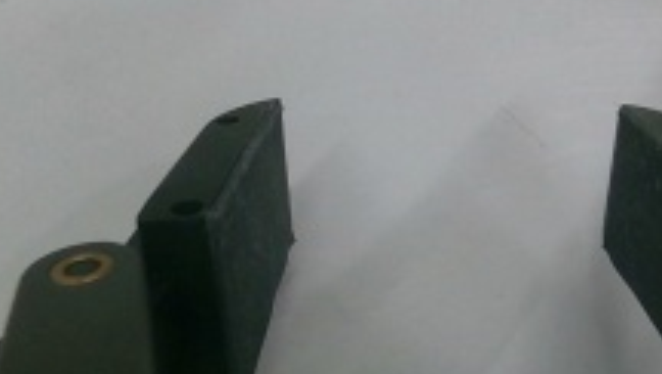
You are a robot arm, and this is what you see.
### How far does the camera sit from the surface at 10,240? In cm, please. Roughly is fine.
Maybe 11cm.

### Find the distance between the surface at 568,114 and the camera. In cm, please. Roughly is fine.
13cm, roughly.

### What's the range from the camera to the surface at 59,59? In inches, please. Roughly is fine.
Maybe 5in.

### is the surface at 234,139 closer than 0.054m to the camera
no

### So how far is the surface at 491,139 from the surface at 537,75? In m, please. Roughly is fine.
0.02m

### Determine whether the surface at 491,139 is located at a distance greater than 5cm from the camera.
yes

